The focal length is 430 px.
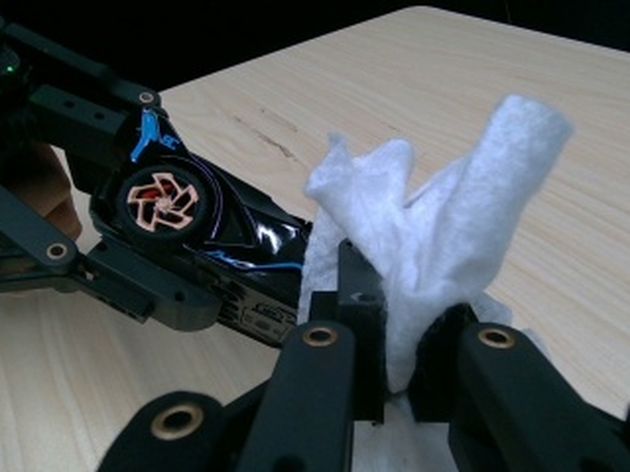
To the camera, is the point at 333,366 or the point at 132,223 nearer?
the point at 333,366

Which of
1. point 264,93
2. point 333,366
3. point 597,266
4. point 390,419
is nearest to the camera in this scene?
point 333,366

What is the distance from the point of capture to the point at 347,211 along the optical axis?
0.090 meters

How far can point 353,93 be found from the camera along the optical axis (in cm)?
38.9

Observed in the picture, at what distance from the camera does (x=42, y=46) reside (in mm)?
154

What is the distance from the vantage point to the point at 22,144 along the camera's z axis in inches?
6.12

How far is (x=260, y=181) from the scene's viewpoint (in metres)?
0.301

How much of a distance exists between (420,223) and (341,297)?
0.023m

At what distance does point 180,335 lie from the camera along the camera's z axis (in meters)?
0.213

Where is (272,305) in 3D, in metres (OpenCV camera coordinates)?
(-0.013, 0.022, 0.138)

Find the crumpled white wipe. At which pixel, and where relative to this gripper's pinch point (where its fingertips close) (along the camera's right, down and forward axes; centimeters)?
(436,236), offset (0.8, -0.6, -3.0)

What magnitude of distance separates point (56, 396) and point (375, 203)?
0.605 feet

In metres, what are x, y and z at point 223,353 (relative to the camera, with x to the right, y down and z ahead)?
(-0.042, 0.055, 0.202)

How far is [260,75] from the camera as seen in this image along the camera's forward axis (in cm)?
44.4

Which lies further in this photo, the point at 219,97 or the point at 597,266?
the point at 219,97

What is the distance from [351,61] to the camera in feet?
1.457

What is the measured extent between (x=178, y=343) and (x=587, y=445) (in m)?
0.192

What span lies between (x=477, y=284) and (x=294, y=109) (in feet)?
1.066
